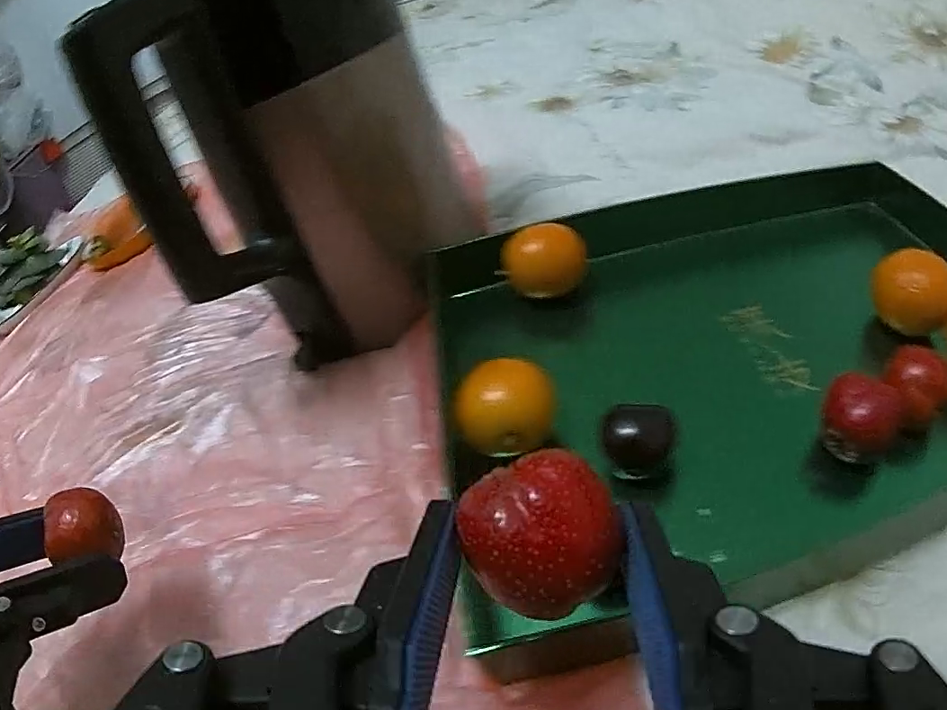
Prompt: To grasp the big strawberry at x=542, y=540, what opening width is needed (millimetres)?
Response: 31 mm.

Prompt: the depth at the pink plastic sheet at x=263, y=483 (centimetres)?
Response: 22.3 cm.

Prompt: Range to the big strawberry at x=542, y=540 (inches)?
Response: 3.9 in.

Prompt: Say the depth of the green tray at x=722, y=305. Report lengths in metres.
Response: 0.264 m.

